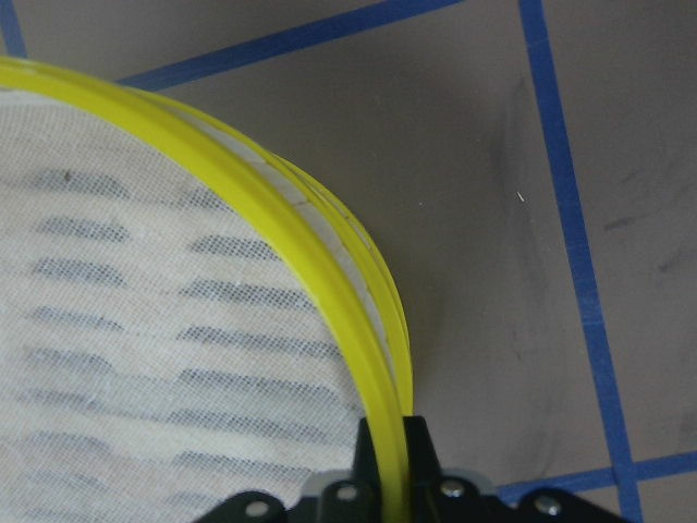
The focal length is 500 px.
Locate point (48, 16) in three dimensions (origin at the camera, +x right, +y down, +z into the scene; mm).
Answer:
(-149, -117, 242)

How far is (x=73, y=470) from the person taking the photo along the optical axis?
0.539 feet

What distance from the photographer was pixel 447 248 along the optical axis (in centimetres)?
23.9

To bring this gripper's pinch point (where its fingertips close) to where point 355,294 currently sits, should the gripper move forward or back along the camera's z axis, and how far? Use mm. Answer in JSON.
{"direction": "back", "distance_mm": 38}

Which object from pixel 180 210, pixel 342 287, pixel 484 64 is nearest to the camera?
pixel 342 287

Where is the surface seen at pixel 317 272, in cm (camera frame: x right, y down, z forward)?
(-0.9, 0.3, 11.5)

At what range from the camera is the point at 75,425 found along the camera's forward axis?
16.2 centimetres

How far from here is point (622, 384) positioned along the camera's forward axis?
23.9 cm

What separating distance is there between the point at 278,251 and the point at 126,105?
4.8 centimetres

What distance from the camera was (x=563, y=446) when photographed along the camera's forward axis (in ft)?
0.804

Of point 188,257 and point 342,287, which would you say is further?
point 188,257

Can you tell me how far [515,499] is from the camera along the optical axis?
0.251m

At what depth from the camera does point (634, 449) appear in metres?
0.242

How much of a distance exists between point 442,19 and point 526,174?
8.0 cm

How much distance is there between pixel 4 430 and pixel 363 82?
0.639 feet

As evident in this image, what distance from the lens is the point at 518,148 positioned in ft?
0.755

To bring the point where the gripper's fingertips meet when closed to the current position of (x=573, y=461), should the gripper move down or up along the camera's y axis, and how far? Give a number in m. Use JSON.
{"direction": "down", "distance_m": 0.039}

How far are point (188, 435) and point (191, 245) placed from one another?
0.198 feet

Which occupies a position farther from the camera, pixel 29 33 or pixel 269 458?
pixel 29 33

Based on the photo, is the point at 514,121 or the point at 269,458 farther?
the point at 514,121

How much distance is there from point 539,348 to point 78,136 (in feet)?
0.683

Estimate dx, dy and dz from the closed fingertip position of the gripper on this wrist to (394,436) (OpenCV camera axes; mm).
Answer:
(-1, -18, -40)

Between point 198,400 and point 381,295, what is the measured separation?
7.2cm

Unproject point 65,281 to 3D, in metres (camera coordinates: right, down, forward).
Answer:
(-0.090, 0.007, 0.156)

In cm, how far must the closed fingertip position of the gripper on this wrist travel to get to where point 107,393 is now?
9.1

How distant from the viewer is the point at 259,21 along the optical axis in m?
0.233

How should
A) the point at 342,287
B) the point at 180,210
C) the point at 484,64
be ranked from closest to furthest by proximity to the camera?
1. the point at 342,287
2. the point at 180,210
3. the point at 484,64
